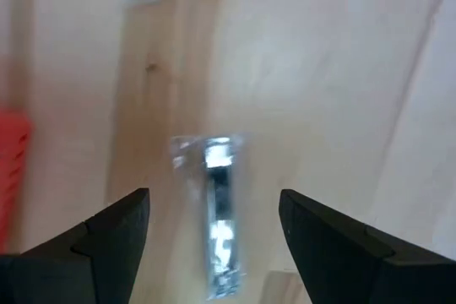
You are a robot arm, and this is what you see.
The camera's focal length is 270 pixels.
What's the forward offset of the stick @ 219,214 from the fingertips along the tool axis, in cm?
2.0 cm
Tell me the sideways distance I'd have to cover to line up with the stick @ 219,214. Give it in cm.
right by 0.5 cm
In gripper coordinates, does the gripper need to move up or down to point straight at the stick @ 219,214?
down
